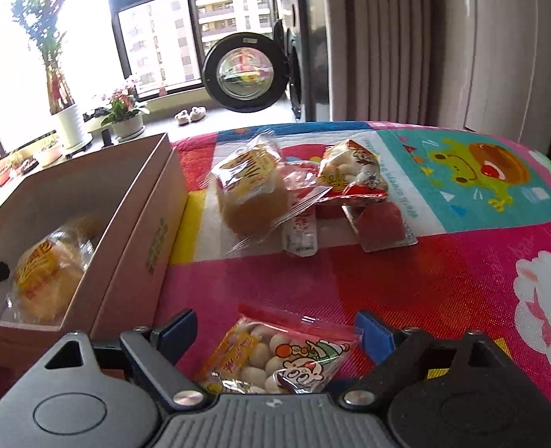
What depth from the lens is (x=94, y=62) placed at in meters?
1.935

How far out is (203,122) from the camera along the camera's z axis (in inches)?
79.47

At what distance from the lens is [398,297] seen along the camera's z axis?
0.166 m

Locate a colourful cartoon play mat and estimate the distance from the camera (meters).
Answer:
(465,277), 0.169 meters

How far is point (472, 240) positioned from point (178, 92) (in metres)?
2.609

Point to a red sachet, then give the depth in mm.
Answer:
(383, 224), 198 mm

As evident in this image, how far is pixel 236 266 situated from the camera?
200mm

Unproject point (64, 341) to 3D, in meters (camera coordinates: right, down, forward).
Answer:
(-0.066, 0.035, 0.068)

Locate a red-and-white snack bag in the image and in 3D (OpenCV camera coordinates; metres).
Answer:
[354,173], at (0.057, -0.037, 0.205)

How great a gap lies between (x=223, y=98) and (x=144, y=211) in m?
1.597

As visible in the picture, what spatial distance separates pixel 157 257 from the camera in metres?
0.187

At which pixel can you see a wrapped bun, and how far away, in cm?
[251, 187], 20.0 cm

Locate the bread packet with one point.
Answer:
(48, 277)

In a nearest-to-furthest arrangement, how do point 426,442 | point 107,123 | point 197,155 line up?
point 426,442 < point 197,155 < point 107,123

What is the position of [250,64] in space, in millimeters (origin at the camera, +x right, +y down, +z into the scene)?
(-140, -927, 1501)

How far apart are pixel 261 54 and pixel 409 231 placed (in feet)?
5.166

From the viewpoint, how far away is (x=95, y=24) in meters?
1.727

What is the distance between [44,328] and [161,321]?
0.281 feet

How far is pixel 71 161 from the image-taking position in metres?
0.238

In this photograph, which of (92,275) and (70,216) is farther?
(70,216)

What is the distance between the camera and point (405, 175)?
0.270 m

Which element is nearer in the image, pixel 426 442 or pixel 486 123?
pixel 426 442
